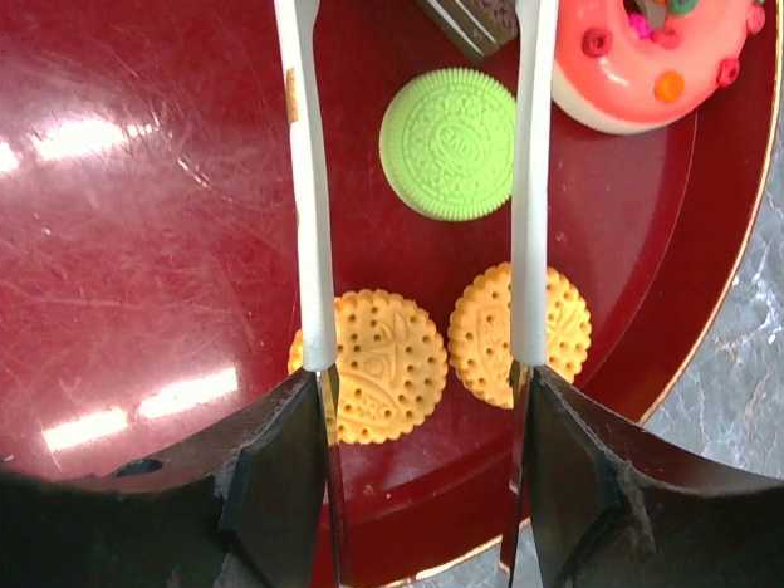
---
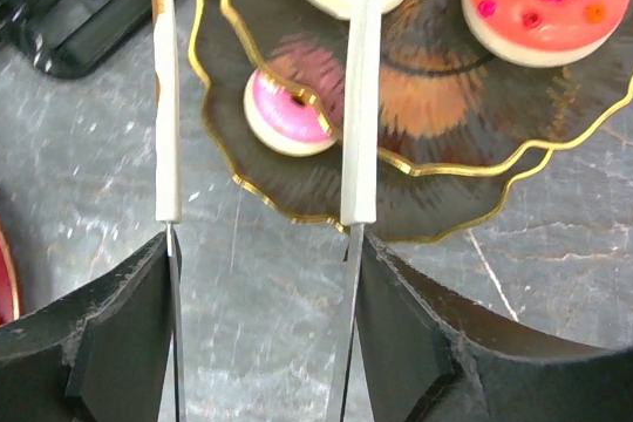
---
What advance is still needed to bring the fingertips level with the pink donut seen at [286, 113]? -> Close to 150 millimetres.
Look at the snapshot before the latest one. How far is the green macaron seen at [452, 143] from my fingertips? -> 65 millimetres in a straight line.
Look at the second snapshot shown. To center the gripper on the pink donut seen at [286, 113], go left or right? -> It's right for the pink donut seen at [286, 113].
